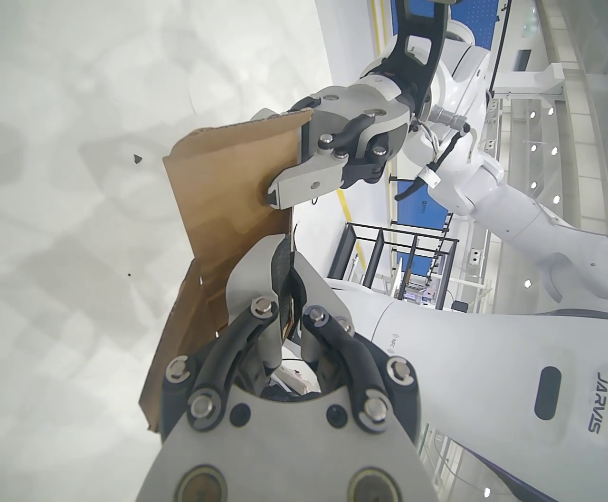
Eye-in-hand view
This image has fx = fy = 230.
> Estimate the distance between the camera and the point at [57, 142]. Report lengths in inches. Roughly is fine.
about 6in
> The point at [475, 388] and the point at [459, 273]: which of them is farther from the lens?
the point at [459, 273]
> Which is farther from the spot the photo was taken from, the point at [287, 202] or the point at [257, 364]?
the point at [287, 202]
